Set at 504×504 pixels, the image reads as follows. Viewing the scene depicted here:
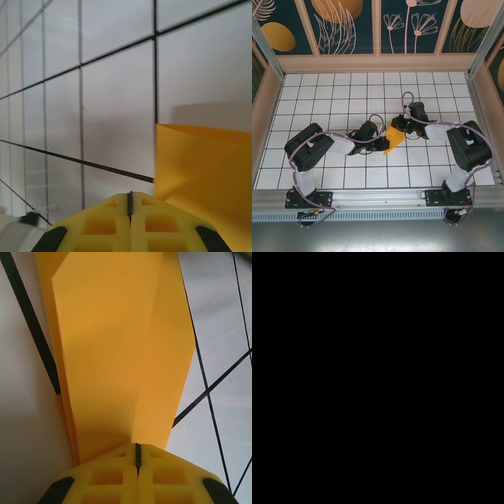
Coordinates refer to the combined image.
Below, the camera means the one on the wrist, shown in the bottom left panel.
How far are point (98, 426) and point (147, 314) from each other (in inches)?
2.14

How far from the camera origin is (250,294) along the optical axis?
0.710 ft

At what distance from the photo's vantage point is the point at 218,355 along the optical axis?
0.532ft

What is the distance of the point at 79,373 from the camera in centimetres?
7.3

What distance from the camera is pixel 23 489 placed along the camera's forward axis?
0.225 feet

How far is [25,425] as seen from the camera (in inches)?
2.74

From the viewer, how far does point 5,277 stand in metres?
0.067

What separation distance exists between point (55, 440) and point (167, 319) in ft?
0.263

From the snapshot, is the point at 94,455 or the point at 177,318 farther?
the point at 177,318

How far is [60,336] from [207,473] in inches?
2.56

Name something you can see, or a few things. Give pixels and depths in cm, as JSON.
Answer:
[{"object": "paper plane", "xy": [120, 346], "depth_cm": 8.4}]

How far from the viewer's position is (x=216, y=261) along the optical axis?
0.545 ft

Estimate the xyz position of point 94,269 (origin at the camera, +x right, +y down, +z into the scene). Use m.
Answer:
(-0.011, -0.039, 0.074)

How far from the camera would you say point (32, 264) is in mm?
72

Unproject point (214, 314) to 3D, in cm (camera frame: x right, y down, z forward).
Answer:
(6.9, -5.0, 15.9)

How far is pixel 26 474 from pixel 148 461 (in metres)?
0.041

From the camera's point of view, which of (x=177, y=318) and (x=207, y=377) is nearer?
(x=177, y=318)

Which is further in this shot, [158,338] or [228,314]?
[228,314]
